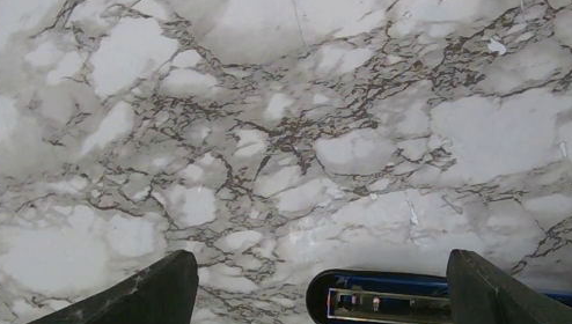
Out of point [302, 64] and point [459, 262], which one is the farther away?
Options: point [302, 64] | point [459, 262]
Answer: point [302, 64]
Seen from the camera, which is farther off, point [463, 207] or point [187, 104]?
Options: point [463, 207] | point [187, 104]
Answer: point [187, 104]
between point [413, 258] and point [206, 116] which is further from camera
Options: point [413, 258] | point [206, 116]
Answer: point [206, 116]
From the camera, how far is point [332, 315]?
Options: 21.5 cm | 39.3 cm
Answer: 21.5 cm
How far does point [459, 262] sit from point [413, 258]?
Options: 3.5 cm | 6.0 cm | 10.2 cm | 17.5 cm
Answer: 10.2 cm
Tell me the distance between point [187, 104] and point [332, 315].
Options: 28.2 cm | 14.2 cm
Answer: 14.2 cm
